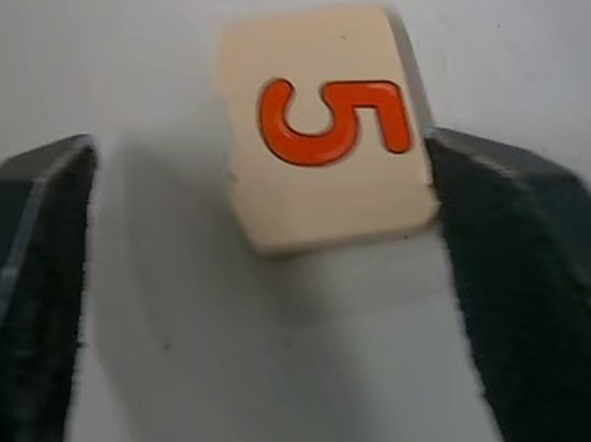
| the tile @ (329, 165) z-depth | 10.6 centimetres |
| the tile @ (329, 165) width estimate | 2.7 centimetres |
